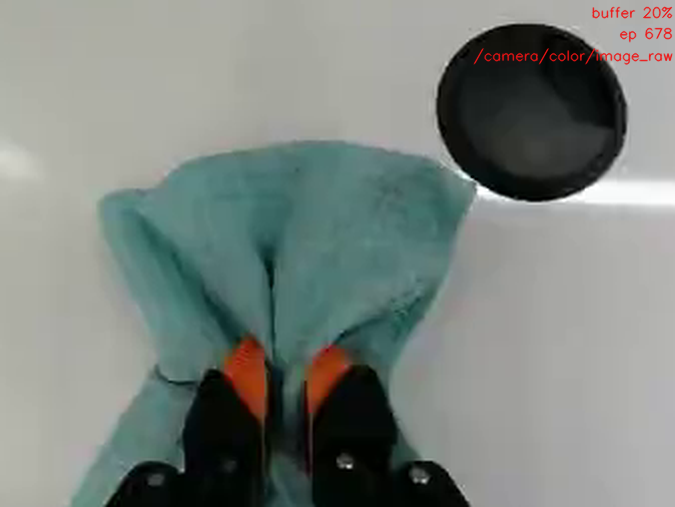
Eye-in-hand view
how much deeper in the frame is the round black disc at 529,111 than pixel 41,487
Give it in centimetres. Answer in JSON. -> {"result_cm": 5.3}
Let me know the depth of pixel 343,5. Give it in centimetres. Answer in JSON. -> {"result_cm": 24.5}
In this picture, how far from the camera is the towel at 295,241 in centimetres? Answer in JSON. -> {"result_cm": 17.7}
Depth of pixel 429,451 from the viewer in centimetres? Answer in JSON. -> {"result_cm": 21.1}
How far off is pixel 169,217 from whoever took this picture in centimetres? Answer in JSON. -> {"result_cm": 17.8}
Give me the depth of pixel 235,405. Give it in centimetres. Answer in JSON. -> {"result_cm": 13.6}
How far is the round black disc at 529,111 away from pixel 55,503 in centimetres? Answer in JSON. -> {"result_cm": 28.2}
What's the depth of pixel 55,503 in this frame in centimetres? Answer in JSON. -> {"result_cm": 19.0}
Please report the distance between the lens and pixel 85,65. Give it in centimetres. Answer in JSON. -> {"result_cm": 22.6}
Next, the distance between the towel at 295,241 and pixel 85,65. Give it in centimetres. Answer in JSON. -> {"result_cm": 14.9}
